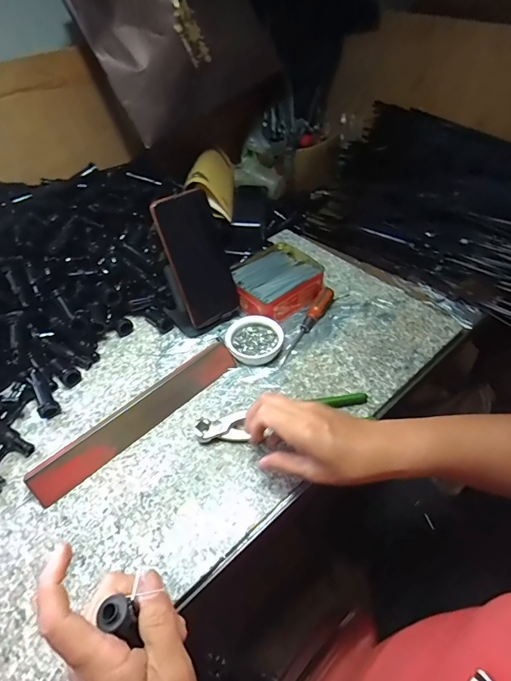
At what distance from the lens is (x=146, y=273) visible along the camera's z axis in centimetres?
60.7

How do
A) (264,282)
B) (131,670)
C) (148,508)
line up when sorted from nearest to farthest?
(131,670) < (148,508) < (264,282)

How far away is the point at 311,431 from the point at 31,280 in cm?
43.2

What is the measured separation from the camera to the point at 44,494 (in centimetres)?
40.3

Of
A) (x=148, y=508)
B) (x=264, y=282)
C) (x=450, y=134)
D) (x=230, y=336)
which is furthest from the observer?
(x=450, y=134)

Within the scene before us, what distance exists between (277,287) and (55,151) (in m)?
0.424

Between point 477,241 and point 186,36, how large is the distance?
546 mm

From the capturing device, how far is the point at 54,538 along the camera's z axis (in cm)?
38.2

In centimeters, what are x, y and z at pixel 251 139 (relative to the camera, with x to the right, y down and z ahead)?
(-0.7, -40.2, 79.7)

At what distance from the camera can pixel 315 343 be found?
0.547m

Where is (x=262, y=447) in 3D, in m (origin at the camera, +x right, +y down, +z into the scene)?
(0.007, 0.118, 0.439)

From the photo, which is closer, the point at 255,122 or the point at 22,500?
the point at 22,500

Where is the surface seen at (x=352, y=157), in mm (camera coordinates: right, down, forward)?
(198, -373, 811)

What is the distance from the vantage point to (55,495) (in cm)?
40.8

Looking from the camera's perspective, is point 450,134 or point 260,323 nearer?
point 260,323

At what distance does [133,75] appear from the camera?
57.3 cm

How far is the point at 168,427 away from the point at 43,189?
441 mm

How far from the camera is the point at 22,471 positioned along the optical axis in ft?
1.410

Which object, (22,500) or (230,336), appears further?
(230,336)

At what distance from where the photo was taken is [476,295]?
2.001ft

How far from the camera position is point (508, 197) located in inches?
24.69

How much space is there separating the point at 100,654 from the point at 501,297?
0.631 meters

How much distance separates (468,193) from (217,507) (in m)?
0.628
